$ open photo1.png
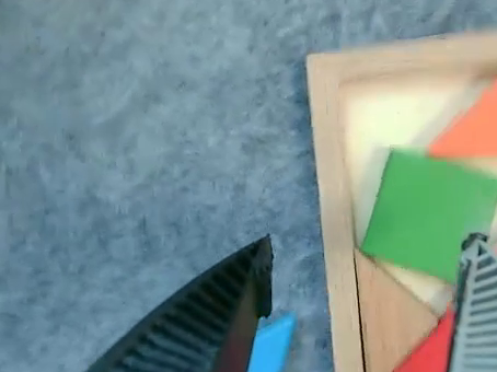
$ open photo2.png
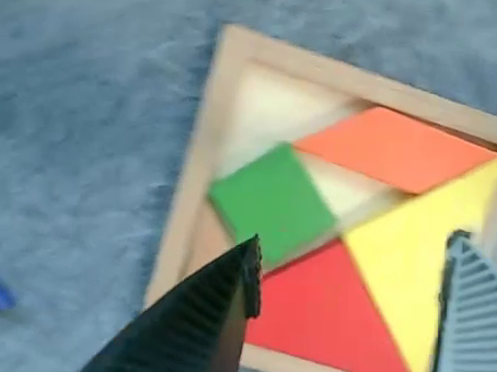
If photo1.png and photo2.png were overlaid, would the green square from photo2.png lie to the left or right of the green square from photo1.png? Left
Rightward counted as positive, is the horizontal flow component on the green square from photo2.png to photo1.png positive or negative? Positive
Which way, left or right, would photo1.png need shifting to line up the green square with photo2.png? Left
